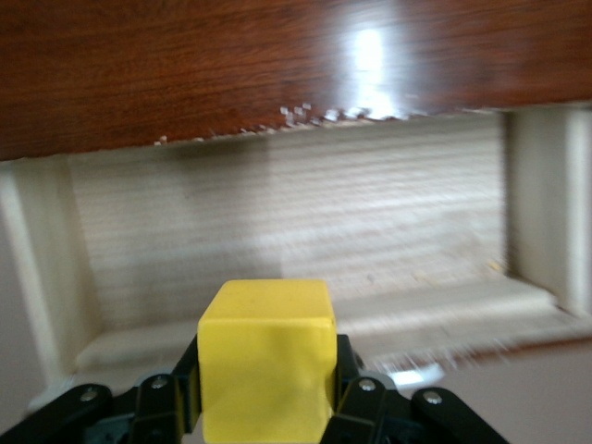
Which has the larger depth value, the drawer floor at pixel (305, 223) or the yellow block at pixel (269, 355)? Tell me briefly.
Looks like the drawer floor.

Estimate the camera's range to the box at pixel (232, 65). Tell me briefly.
Estimated at 151 mm.

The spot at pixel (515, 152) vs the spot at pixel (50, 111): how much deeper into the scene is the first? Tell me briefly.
Something like 90 mm.

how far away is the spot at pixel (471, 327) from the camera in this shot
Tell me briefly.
Somewhere near 212 mm.

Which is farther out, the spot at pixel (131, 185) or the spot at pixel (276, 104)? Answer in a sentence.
The farther one is the spot at pixel (131, 185).

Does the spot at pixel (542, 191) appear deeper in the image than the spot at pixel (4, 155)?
yep

